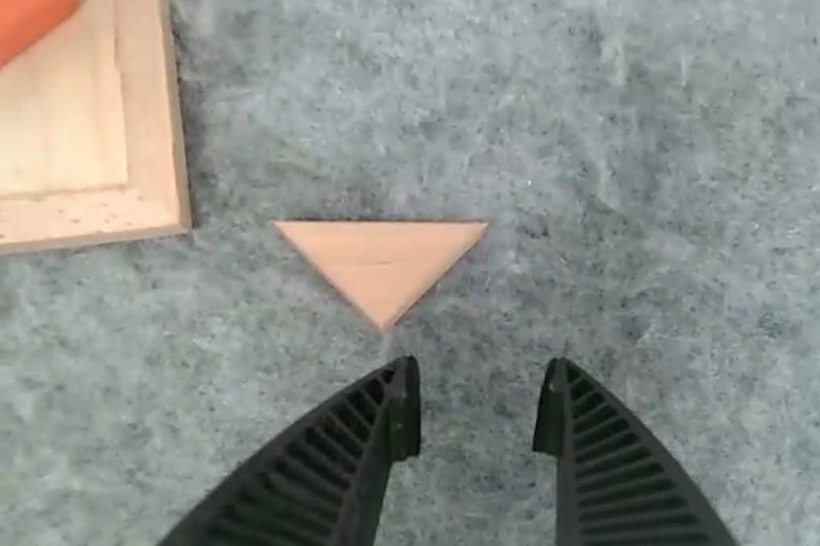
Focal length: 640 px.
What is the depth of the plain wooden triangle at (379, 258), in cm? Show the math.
Real size: about 2.4 cm
Edges: (379, 326), (380, 221)
Size in the image = sqrt((380 - 379)^2 + (326 - 221)^2) = 105 px
Distance = focal length * real size / size in the image = 640 * 2.4 / 105 = 14.6 cm
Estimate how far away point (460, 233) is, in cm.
15.0
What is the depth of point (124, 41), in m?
0.148
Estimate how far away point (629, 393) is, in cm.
15.7
